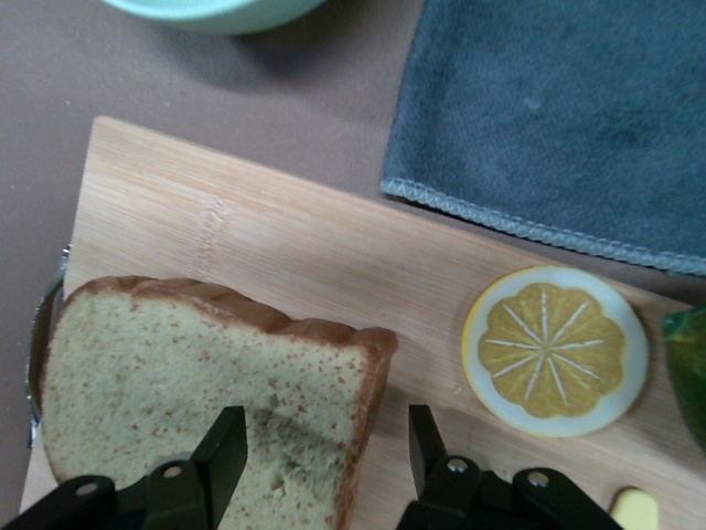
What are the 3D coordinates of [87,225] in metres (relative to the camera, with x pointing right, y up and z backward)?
(-0.121, 0.019, -0.192)

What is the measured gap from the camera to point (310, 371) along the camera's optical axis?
0.497ft

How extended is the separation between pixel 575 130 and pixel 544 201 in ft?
0.084

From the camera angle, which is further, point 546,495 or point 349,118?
point 349,118

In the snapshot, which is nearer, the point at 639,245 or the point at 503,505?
the point at 503,505

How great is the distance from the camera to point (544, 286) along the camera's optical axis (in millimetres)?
141

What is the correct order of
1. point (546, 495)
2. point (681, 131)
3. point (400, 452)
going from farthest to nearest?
point (400, 452) → point (681, 131) → point (546, 495)

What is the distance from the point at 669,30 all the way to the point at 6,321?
0.318m

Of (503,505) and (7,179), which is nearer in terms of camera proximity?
(503,505)

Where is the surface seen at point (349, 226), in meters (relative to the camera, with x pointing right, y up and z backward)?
(-0.002, 0.015, -0.161)

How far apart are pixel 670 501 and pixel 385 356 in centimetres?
10.5

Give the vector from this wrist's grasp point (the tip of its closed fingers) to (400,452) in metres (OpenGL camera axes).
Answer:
(0.028, -0.012, 0.000)

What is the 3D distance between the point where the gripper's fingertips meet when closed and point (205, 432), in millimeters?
48

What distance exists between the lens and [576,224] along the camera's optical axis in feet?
0.482

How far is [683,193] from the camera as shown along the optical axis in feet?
0.454

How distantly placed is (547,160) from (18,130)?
0.245 metres

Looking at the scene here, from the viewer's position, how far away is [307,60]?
168 millimetres

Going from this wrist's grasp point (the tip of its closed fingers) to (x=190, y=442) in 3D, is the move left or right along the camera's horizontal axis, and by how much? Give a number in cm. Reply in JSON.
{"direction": "left", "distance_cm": 5.5}

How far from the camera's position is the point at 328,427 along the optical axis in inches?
5.95

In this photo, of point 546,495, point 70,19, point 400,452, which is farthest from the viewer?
point 70,19

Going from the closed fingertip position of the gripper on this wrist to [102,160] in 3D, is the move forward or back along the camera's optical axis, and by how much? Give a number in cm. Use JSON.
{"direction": "forward", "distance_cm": 2.2}

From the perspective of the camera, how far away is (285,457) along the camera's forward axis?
15.8cm

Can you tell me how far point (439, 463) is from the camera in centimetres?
11.5

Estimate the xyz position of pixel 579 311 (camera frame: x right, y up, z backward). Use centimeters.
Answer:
(7.4, -1.5, -14.0)

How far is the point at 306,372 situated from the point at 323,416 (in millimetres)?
17

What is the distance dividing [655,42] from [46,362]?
263 millimetres

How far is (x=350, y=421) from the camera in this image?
14.9 cm
